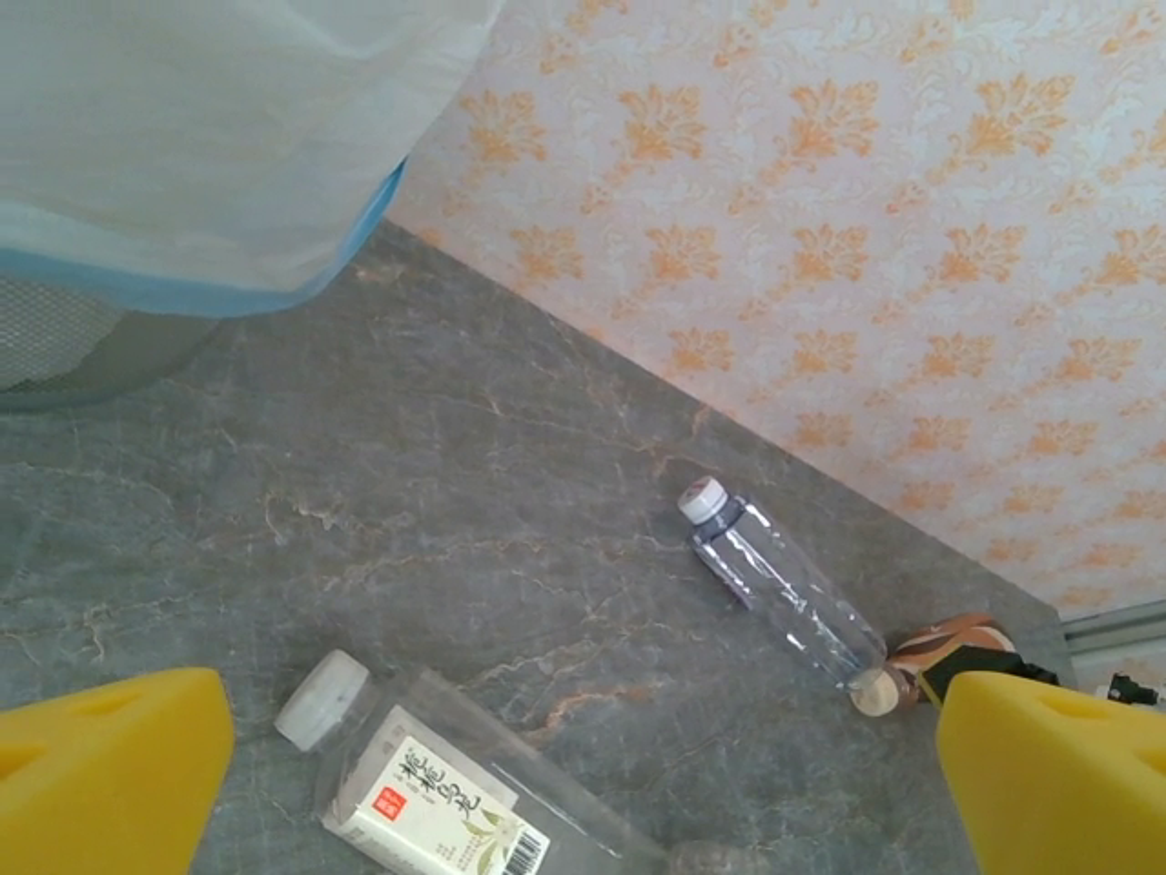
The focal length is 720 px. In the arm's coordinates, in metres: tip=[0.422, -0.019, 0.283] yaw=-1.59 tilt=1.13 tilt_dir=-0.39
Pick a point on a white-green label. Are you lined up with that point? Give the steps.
White-green label: pixel (427, 821)
Where the gripper would land if lowered straight down: (177, 821)
Offset right in the image ≈ 0.084 m
Offset up in the image ≈ 0.001 m
Image right, in the arm's axes = (cos(yaw), sin(yaw)) = (cos(-1.59), sin(-1.59)) = (-0.019, -1.000)
Image up, in the arm's axes = (-sin(yaw), cos(yaw)) = (1.000, -0.019)
Move = offset right × image right + offset up × image up = 0.084 × (-0.019, -1.000) + 0.001 × (1.000, -0.019) = (-0.001, -0.084) m
Target = tip + move = (0.422, -0.019) + (-0.001, -0.084) = (0.421, -0.103) m
Length of the move = √((-0.001)² + (-0.084)²) = 0.084 m
Lined up (within 0.02 m)? 0.084 ≥ 0.02, so no
